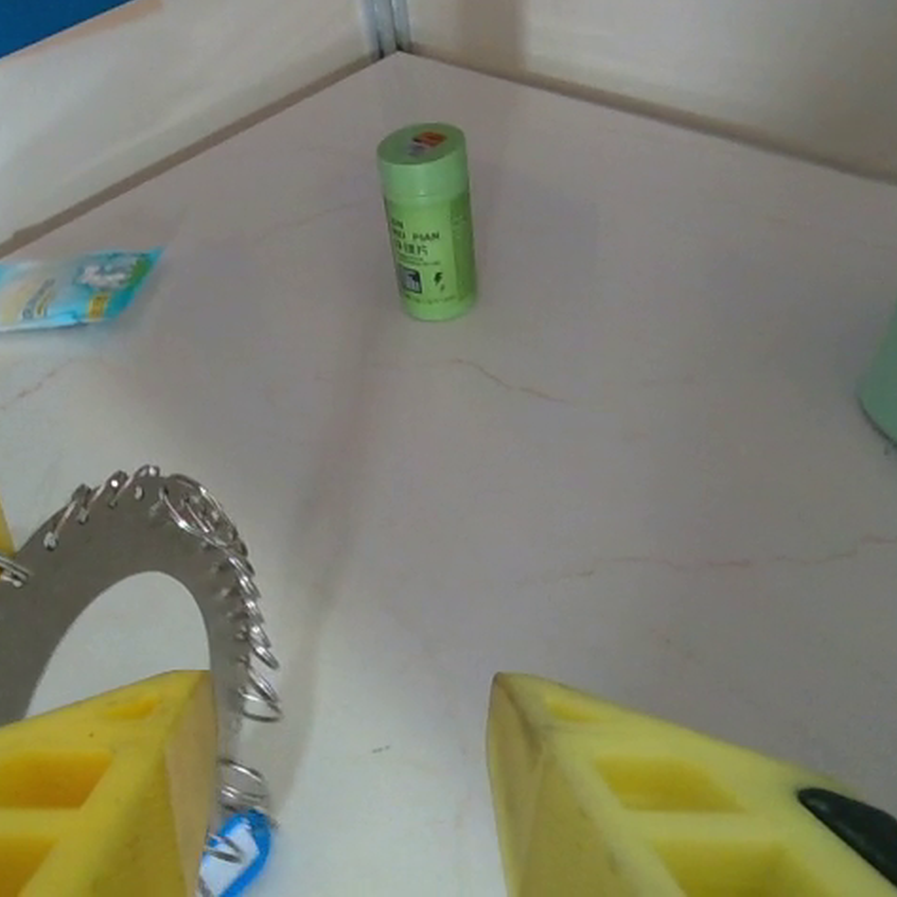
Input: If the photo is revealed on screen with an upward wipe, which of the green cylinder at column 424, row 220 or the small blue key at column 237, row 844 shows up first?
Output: The small blue key.
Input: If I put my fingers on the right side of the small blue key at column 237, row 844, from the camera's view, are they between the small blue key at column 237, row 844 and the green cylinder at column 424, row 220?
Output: Yes.
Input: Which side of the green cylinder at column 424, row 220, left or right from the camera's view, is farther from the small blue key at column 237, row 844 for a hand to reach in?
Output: Right.
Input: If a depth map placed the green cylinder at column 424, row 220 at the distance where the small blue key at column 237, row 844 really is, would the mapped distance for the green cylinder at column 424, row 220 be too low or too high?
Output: Too low.
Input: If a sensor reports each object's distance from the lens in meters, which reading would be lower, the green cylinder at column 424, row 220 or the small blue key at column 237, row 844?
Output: The small blue key.
